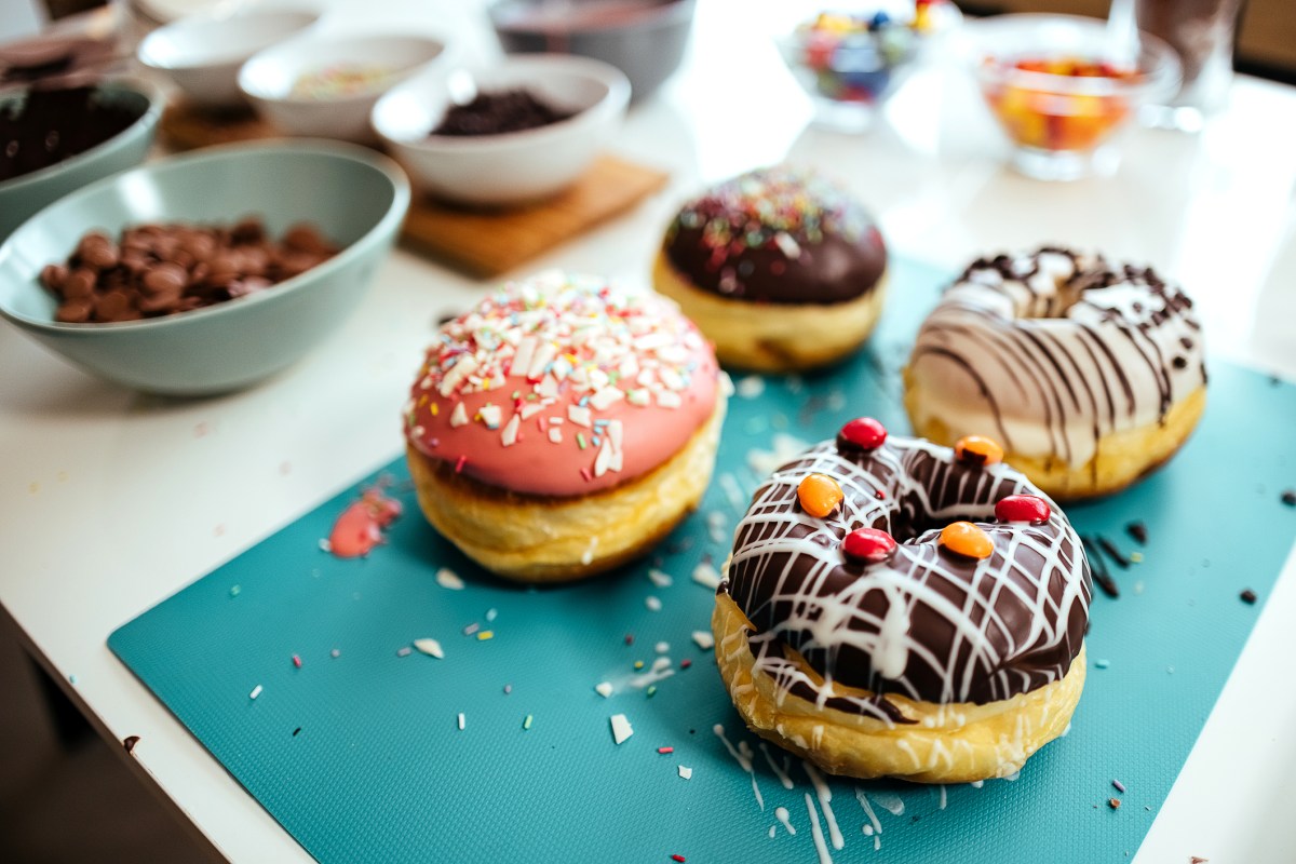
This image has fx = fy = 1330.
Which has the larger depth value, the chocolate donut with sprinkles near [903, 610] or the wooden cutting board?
The wooden cutting board.
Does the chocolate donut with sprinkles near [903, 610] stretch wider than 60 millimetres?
Yes.
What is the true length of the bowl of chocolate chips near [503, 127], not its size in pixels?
Approx. 106 millimetres.
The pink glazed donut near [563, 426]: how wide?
Approx. 94 millimetres.
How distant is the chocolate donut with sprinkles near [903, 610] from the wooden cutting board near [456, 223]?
Approx. 312 millimetres.
